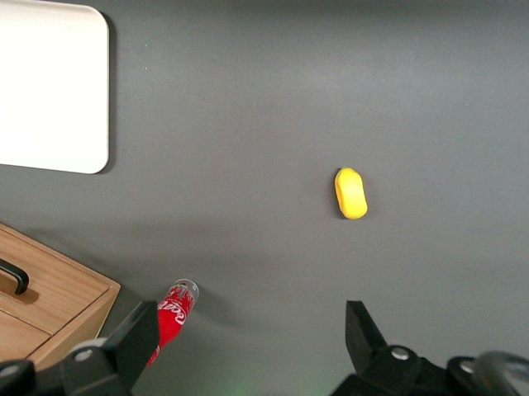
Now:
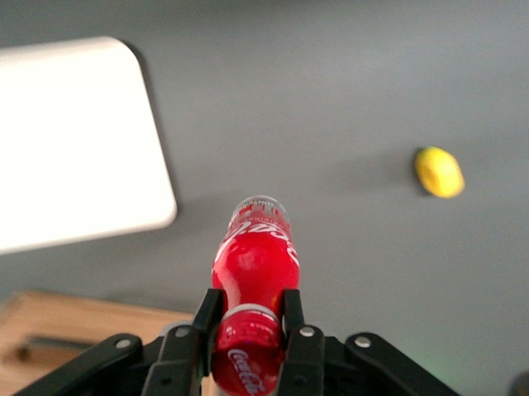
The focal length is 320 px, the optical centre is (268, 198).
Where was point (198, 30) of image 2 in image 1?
[164, 19]
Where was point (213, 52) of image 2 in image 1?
[172, 39]
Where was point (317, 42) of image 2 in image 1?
[260, 51]
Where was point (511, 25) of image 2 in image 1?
[435, 78]
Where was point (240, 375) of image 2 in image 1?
out of view
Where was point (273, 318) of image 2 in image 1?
moved
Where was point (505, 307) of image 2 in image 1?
hidden
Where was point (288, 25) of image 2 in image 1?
[238, 32]
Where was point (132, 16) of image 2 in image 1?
out of view
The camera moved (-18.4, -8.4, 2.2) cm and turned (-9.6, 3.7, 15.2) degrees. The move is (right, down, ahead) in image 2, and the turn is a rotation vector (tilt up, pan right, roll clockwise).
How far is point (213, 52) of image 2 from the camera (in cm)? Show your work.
Match in image 1: (172, 39)
Lens distortion: small
Without the rotation = (172, 39) rotated by (9.6, -3.7, -15.2) degrees = (87, 0)
Disparity in x = 87 - 213 = -126 px
Pixels from centre = 87 - 268 = -181 px
Depth = (focal length * move right - pixels from centre * move ahead) / disparity = (320 * (-18.4) - (-181) * 2.2) / (-126) = (-5888 - (-398.2)) / (-126) = -5489.8 / (-126) = 43.6 cm
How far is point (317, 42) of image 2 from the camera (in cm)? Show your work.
Match in image 1: (260, 51)
Lens distortion: small
Without the rotation = (260, 51) rotated by (9.6, -3.7, -15.2) degrees = (188, -10)
Disparity in x = 188 - 317 = -129 px
Pixels from centre = 188 - 268 = -80 px
Depth = (focal length * move right - pixels from centre * move ahead) / disparity = (320 * (-18.4) - (-80) * 2.2) / (-129) = (-5888 - (-176)) / (-129) = -5712 / (-129) = 44.3 cm
